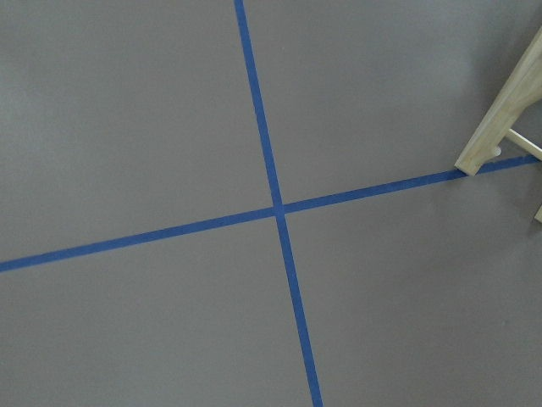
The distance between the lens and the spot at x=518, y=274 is 411 mm.
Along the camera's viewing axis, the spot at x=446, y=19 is 435 mm out.
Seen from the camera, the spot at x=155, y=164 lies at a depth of 421 mm.
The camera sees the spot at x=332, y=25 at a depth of 434 mm.
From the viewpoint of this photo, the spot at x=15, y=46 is 432 mm away.
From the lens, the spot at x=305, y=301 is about 408 mm away.
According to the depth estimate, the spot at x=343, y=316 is 407 mm from the camera.
